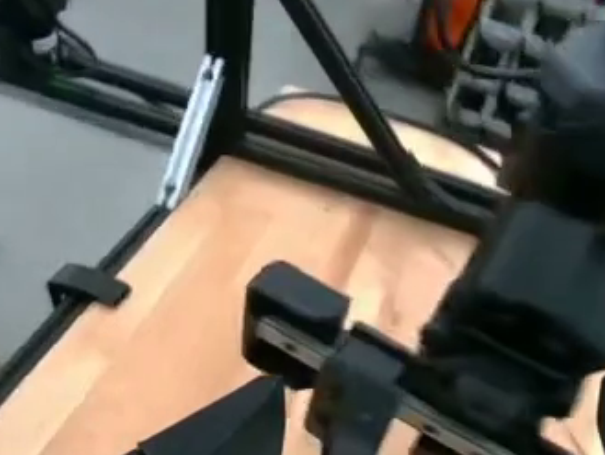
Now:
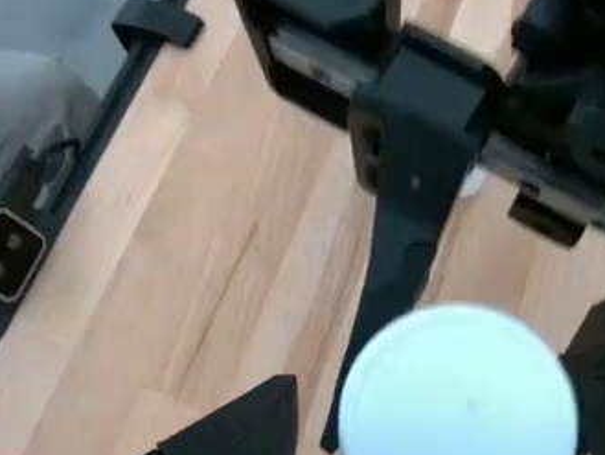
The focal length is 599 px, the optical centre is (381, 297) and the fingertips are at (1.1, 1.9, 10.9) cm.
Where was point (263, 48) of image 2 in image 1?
[249, 329]
